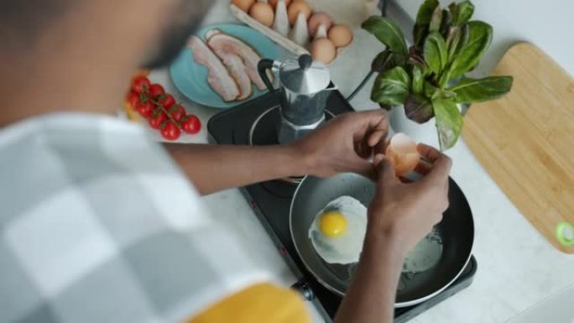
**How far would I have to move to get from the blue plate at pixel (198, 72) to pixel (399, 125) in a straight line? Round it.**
Straight line: 1 foot.

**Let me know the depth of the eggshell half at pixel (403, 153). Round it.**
About 4 feet.

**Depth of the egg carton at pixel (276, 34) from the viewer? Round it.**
It's roughly 5 feet from the lens.

